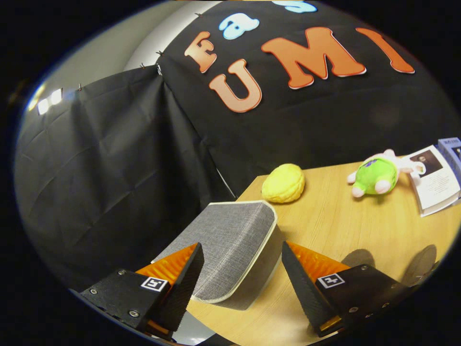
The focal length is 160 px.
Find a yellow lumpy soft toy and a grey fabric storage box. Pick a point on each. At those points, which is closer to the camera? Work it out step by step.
Yellow lumpy soft toy: pixel (284, 183), depth ≈ 51.9 cm
Grey fabric storage box: pixel (228, 245), depth ≈ 26.3 cm
Comparison: 26.3 < 51.9
Closer: grey fabric storage box
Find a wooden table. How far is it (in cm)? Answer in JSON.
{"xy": [362, 226], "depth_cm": 29.7}
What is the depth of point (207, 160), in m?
1.04
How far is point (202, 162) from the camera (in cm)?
101.6
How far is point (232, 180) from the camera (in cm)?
113.0
